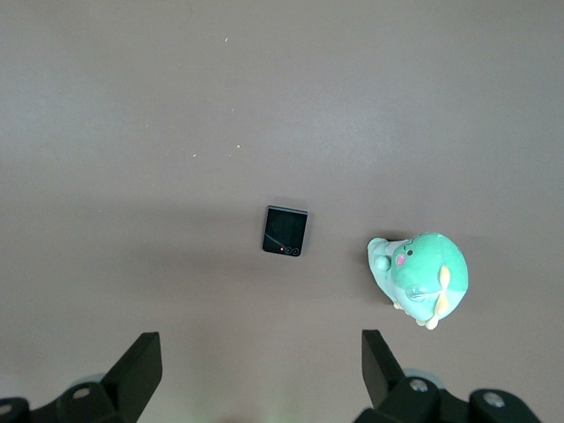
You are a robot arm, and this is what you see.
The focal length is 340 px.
In this photo, does the green plush dinosaur at 421,277 lie less than 0.8m from the point the shot was taken from? (yes/no)
Answer: Yes.
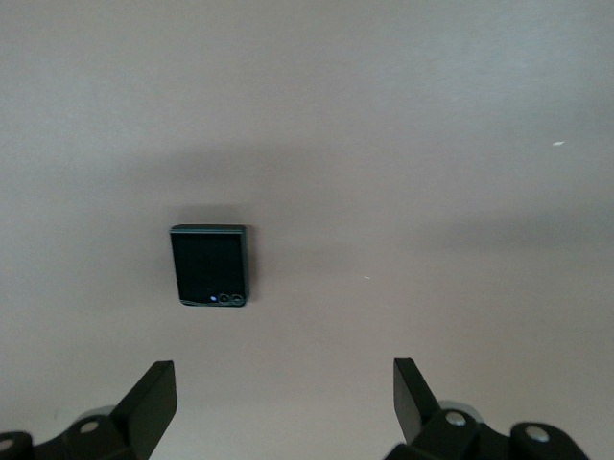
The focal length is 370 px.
In this photo, does point 285,58 lie less than 0.19m from the point the shot was taken from? (yes/no)
Answer: No.
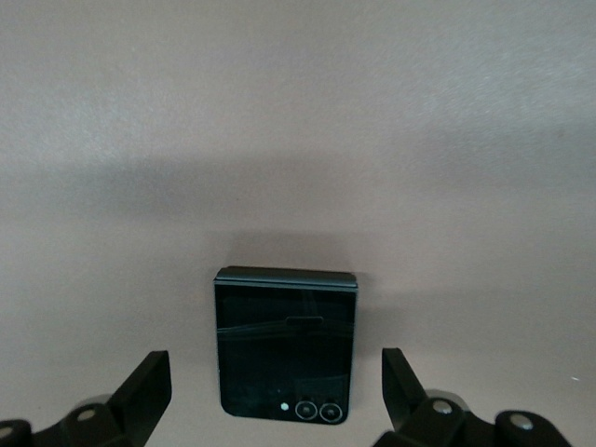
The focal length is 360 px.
In this photo, does the phone at 284,345 lie less than 0.34m from the point the shot was taken from? (yes/no)
Answer: Yes.
